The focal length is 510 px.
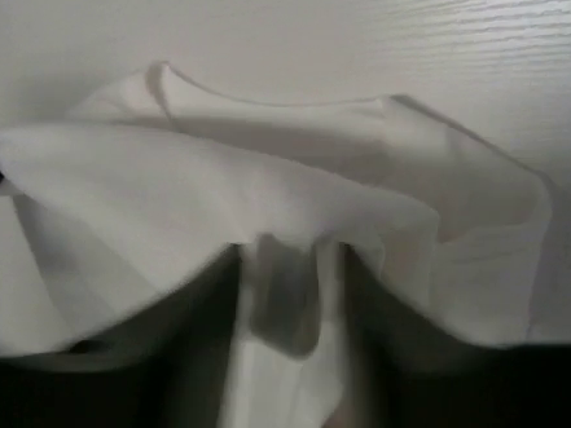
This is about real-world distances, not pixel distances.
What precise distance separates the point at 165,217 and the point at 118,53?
0.129 meters

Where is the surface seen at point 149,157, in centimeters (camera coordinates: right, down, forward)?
(-6.5, -2.7, 24.6)

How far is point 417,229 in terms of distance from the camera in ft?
0.678

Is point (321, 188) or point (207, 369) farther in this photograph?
point (321, 188)

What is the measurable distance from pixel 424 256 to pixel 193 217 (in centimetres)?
10.7

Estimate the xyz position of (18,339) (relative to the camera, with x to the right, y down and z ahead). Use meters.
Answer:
(-0.278, 0.131, 0.546)

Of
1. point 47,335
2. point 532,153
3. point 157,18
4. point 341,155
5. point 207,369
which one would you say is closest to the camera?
point 207,369

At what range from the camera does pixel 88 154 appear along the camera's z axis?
25.9 centimetres

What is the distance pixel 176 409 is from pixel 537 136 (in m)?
0.177

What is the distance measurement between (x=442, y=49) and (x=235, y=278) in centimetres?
14.3

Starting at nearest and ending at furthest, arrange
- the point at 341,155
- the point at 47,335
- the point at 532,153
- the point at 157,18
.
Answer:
the point at 532,153
the point at 341,155
the point at 157,18
the point at 47,335

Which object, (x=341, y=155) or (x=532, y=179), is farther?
(x=341, y=155)

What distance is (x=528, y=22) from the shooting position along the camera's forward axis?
181 millimetres

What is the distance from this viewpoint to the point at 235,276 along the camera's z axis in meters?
0.113

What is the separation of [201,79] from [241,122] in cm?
3.5

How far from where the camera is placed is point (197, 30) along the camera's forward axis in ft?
0.897

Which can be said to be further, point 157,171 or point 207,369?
point 157,171

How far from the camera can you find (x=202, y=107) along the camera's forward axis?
11.34 inches

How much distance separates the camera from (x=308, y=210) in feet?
0.635

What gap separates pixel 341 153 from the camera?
0.245m

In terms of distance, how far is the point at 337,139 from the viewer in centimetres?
24.4

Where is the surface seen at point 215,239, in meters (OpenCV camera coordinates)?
(-0.032, 0.012, 0.240)

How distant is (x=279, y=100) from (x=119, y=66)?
0.402 feet
